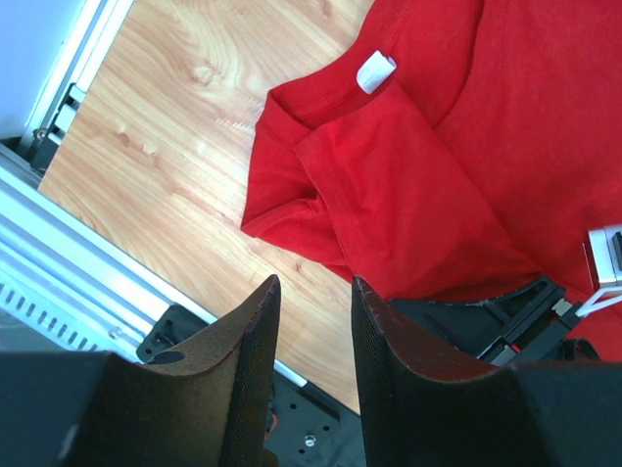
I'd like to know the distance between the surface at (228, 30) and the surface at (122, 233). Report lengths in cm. 18.9 centimetres.
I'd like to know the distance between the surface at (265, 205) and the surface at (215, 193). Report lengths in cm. 4.5 centimetres.
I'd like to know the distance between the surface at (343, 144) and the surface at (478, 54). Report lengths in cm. 10.8 centimetres.
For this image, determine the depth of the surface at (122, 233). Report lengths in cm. 33.4 centimetres.
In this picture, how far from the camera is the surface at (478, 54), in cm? 25.3 centimetres.
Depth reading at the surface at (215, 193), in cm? 31.5 centimetres.
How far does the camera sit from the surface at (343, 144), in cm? 27.2 centimetres.
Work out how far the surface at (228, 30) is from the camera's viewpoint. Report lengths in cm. 27.6 centimetres.
